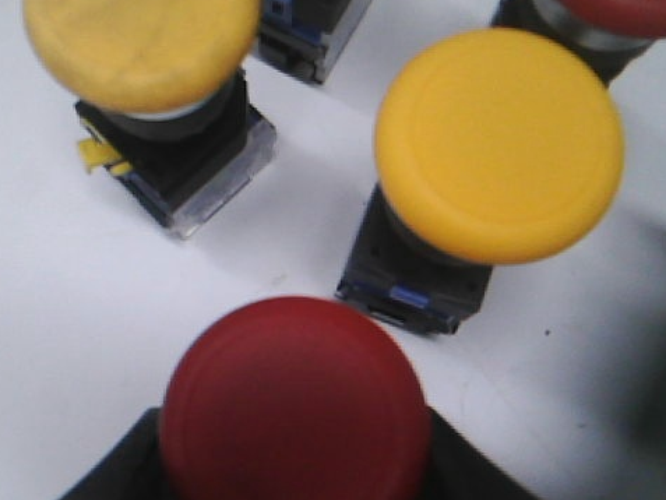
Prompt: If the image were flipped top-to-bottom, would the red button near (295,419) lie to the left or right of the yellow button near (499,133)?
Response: left

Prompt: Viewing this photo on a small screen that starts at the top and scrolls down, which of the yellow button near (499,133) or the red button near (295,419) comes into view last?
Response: the red button

